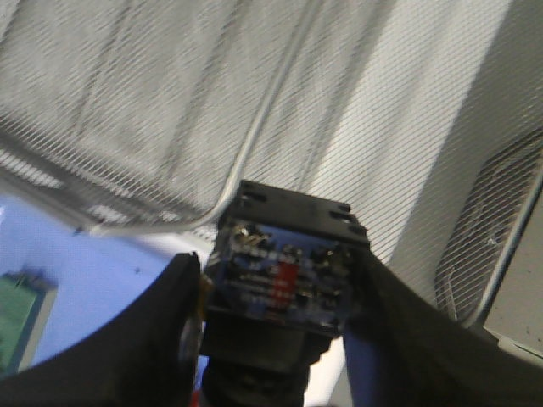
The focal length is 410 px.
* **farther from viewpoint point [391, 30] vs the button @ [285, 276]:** point [391, 30]
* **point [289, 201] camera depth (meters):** 0.125
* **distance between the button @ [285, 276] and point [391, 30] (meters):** 0.312
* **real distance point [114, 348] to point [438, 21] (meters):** 0.364
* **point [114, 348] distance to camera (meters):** 0.071
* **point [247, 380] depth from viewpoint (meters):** 0.108
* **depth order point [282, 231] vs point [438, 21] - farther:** point [438, 21]
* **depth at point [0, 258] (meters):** 0.418
